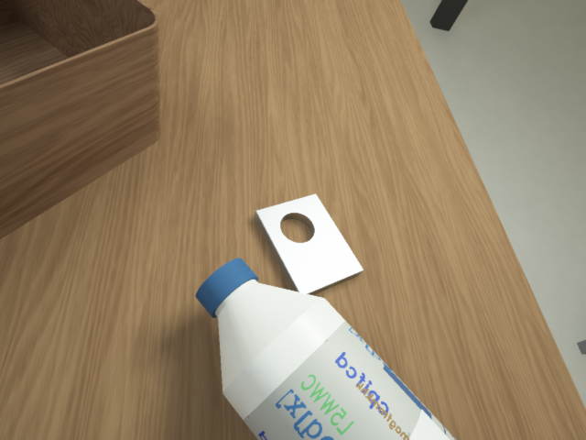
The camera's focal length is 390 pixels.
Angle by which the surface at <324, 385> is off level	14 deg
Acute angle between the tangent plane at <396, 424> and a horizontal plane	6 deg
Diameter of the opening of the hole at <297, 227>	0.024 m
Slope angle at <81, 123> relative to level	90 deg
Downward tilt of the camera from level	53 deg
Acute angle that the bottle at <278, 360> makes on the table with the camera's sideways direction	46 deg
